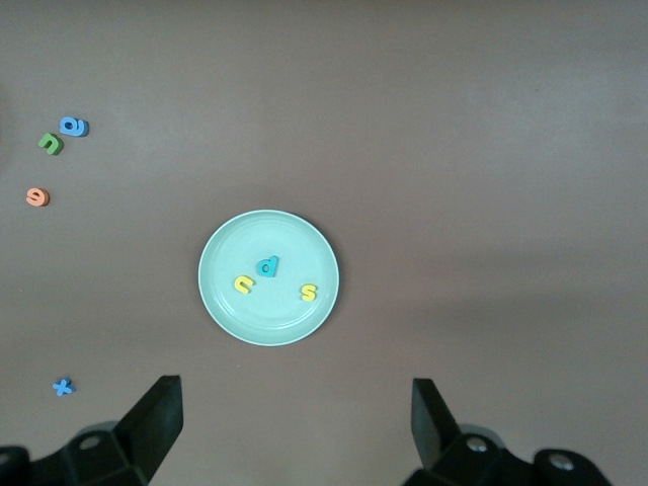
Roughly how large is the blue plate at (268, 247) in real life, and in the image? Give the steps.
Actual size ≈ 19.9 cm
Edge pixels: (198, 277), (338, 277)
Size in pixels = 338 - 198 = 140 px
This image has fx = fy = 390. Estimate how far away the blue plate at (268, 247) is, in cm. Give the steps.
Distance from the camera = focal length · actual size / size in pixels = 390 · 19.9 / 140 = 55.4 cm
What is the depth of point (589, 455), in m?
0.62
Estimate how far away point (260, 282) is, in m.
0.57
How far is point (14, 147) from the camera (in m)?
0.55
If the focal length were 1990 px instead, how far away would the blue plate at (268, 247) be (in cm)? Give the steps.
Distance from the camera = focal length · actual size / size in pixels = 1990 · 19.9 / 140 = 282.9 cm
